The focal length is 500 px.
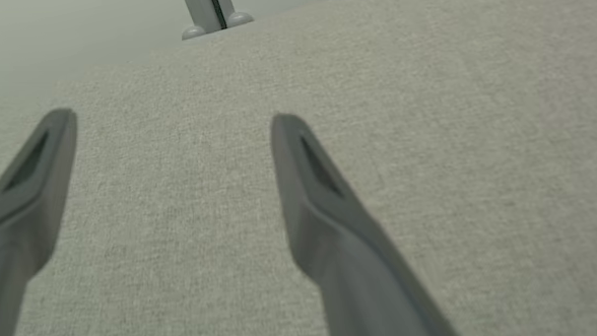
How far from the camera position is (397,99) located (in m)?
0.283

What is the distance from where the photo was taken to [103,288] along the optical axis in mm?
227

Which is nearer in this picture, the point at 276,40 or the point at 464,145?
the point at 464,145

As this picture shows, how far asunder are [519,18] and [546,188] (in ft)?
0.447

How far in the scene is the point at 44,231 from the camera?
0.259ft

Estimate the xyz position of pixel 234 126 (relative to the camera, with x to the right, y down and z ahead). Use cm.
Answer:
(-3.8, -2.4, 29.6)

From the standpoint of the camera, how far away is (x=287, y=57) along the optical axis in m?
0.348

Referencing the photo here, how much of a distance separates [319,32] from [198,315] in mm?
231

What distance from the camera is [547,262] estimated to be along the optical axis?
20.5 cm

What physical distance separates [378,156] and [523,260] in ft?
0.243

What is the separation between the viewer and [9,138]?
1.159 feet

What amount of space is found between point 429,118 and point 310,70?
0.287 feet

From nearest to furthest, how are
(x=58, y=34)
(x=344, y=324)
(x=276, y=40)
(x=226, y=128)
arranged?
(x=344, y=324) → (x=226, y=128) → (x=276, y=40) → (x=58, y=34)

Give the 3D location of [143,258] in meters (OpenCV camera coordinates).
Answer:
(-0.073, 0.044, 0.236)

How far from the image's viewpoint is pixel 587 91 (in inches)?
10.31

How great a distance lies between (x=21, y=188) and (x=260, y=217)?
0.166 m

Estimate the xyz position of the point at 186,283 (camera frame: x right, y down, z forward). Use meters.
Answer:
(-0.049, 0.051, 0.222)

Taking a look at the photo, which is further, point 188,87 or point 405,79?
point 188,87

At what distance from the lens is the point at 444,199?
0.231 meters

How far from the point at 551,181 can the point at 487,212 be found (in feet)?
0.098

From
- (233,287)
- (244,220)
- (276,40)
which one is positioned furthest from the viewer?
(276,40)

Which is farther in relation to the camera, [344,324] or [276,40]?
[276,40]

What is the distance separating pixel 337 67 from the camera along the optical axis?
321mm
